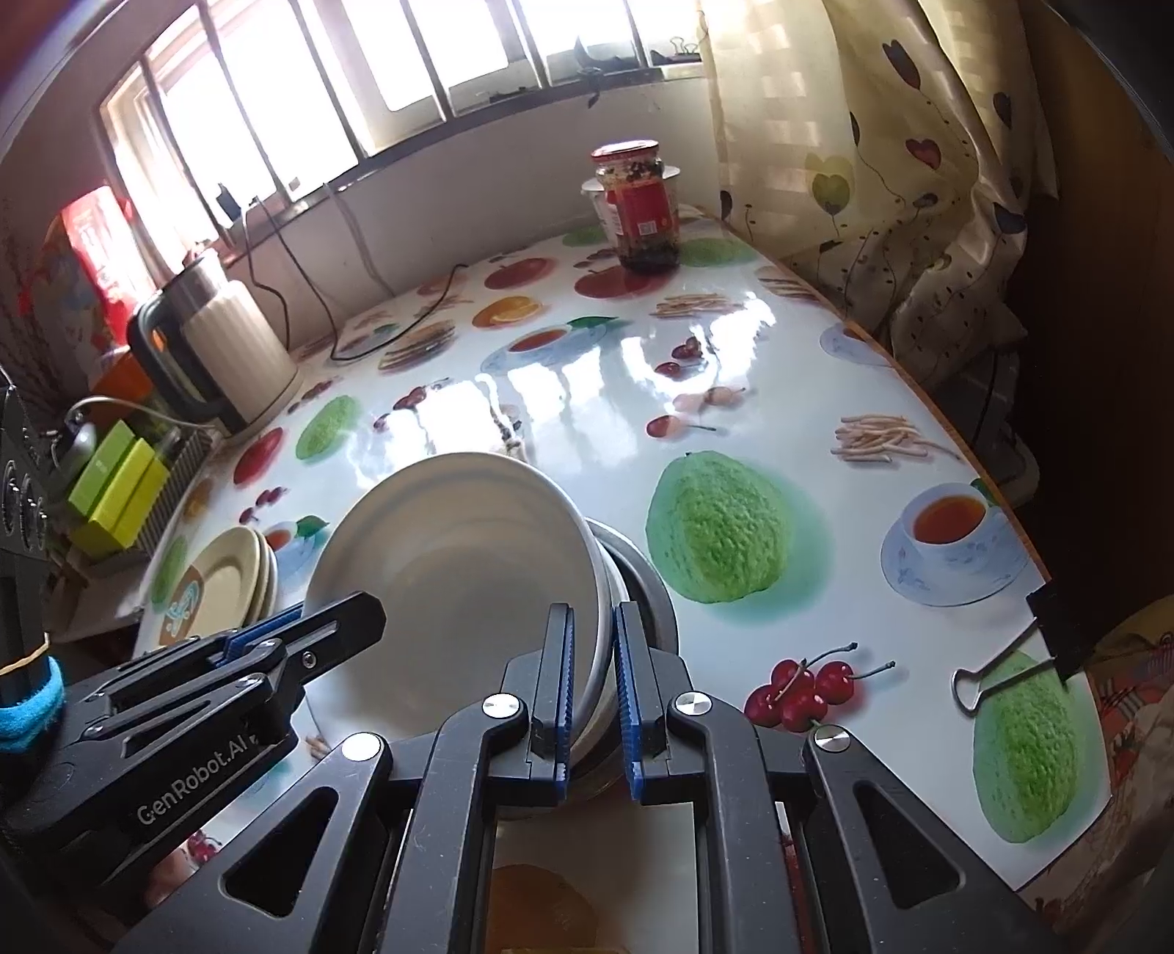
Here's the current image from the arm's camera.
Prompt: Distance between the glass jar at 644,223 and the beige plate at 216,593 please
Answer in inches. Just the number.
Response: 19.5

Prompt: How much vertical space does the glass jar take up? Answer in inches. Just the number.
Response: 5.0

